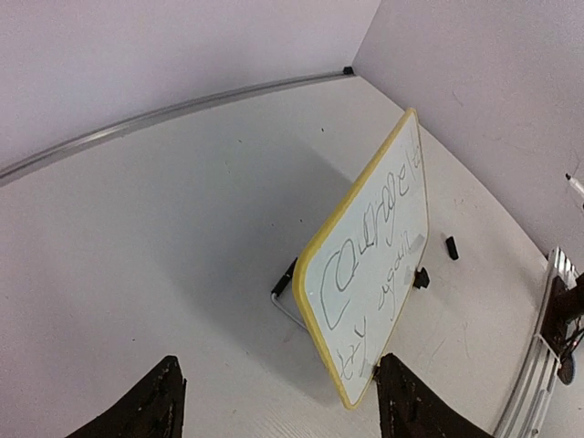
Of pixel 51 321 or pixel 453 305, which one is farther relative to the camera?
pixel 453 305

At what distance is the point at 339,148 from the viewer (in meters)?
0.552

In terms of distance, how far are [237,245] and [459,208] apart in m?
0.449

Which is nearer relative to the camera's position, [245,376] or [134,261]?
[245,376]

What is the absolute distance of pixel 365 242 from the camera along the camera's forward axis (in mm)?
245

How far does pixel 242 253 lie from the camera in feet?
1.228

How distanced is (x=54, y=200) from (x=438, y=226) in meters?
0.609

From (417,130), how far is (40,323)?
506 mm

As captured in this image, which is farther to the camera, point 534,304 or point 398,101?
point 398,101

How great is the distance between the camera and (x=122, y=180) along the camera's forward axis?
1.278 ft

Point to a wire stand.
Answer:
[281, 286]

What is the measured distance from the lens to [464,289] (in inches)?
17.20

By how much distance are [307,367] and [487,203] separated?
0.559 m

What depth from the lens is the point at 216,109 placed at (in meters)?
0.528

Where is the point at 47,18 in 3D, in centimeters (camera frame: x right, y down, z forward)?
(-30.7, -25.3, 26.5)

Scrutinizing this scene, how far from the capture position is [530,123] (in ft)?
1.717

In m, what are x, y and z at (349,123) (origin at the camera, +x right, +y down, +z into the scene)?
(0.133, -0.185, 0.611)

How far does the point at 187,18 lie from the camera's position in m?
0.418
